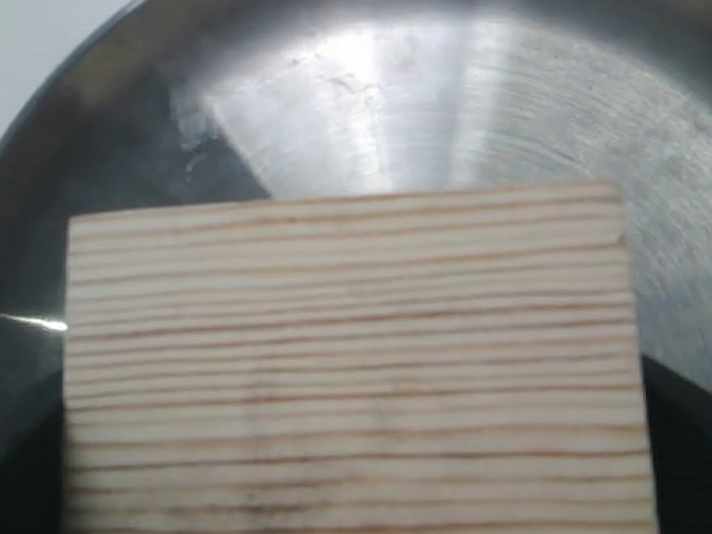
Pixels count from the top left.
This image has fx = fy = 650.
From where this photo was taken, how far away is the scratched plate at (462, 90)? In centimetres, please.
17.2 centimetres.
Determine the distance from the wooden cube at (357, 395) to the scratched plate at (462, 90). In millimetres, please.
113 millimetres.
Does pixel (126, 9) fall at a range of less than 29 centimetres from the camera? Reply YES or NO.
YES.
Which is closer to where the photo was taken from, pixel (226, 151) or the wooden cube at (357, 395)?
The wooden cube at (357, 395).
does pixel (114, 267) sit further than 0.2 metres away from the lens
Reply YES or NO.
NO.
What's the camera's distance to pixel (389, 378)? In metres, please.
0.082 metres.
